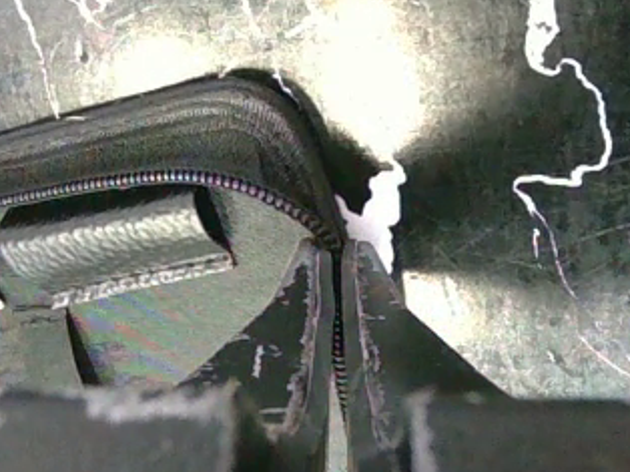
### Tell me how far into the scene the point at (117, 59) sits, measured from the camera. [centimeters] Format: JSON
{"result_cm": 15.9}

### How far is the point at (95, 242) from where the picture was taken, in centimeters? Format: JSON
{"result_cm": 16.6}

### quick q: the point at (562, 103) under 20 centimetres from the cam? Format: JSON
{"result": true}

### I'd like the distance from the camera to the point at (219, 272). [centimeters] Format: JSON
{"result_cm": 16.4}

